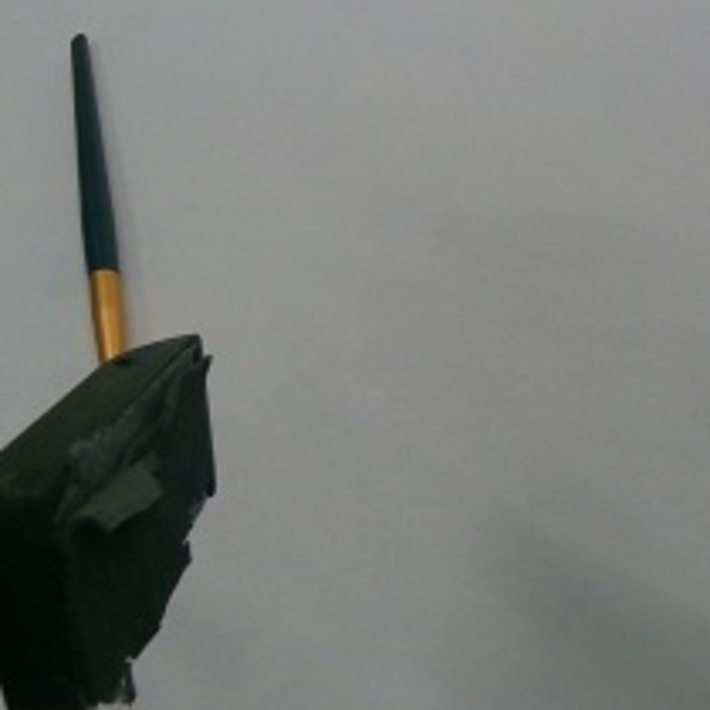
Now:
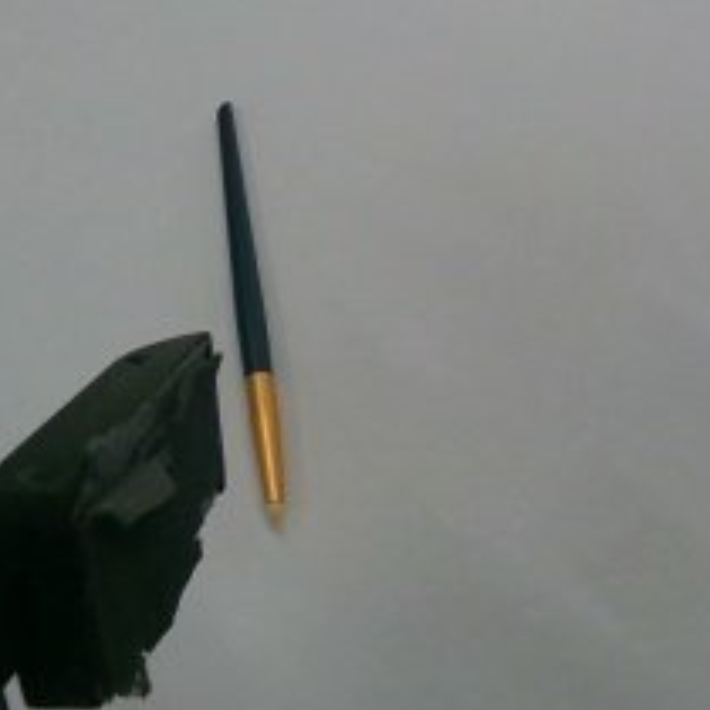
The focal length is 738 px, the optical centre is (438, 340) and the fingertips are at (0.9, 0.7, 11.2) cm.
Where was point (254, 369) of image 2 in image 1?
[98, 267]
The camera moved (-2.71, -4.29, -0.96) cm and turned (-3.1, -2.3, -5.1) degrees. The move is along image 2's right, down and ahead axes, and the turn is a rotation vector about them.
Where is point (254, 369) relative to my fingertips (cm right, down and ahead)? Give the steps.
Same point in image 1: (98, 267)
Lens distortion: small
Without the rotation = (98, 267) rotated by (3.1, 2.3, 5.1) degrees = (140, 200)
Disparity in y = 200 − 369 = -169 px
Pixels from centre = 200 − 340 = -140 px
Depth = (focal length × move down − pixels from centre × move ahead) / disparity = (738 × (-4.29) − (-140) × (-0.96)) / (-169) = (-3166.02 − 134.4) / (-169) = -3300.42 / (-169) = 19.5 cm
Right of the camera = (x − centre x) × depth / focal length = (254 − 438) × 19.5 / 738 = -4.9 cm
Down from the camera = (y − centre y) × depth / focal length = (369 − 340) × 19.5 / 738 = 0.8 cm
From the fingertips = (right, down, depth) − fingertips = (-4.9, 0.8, 19.5) − (0.9, 0.7, 11.2) = (-5.8, 0.1, 8.3) cm
Is that point where the fingertips would close? no
